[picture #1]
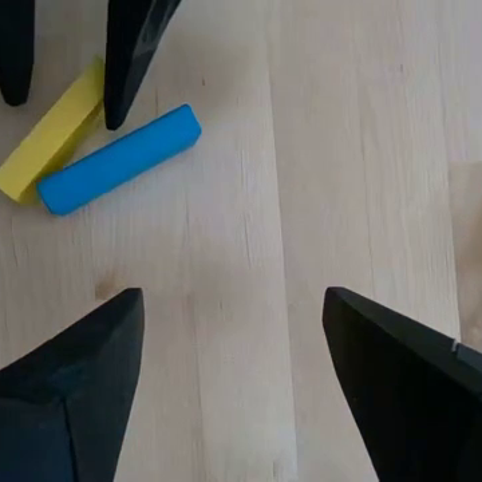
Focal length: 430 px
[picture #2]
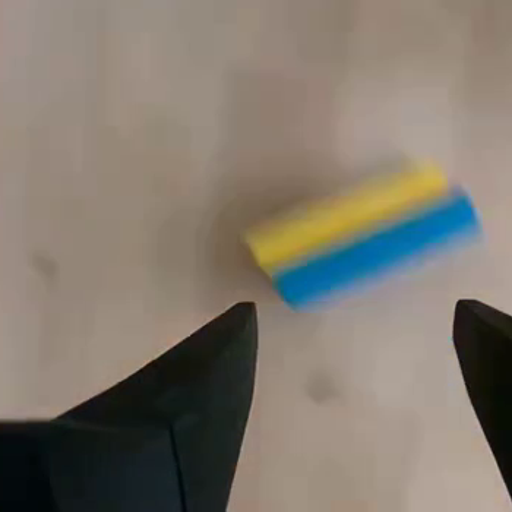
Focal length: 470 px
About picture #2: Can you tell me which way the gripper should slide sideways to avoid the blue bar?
left
